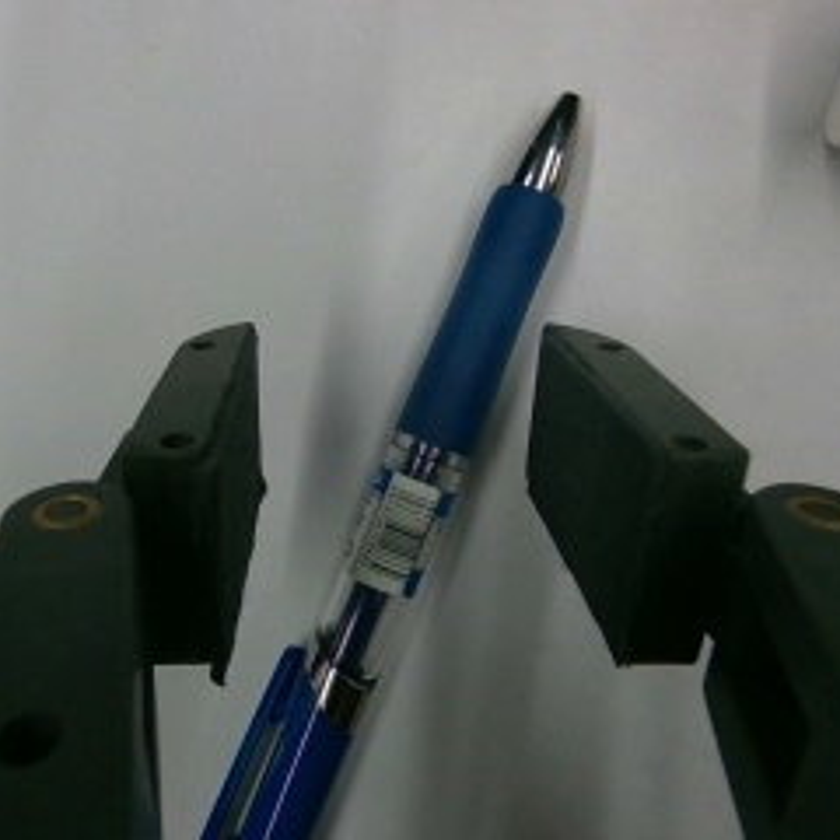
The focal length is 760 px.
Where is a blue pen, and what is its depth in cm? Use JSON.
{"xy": [288, 761], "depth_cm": 11.4}
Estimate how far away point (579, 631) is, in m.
0.117
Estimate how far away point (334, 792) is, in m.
0.123
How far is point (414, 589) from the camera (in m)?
0.113
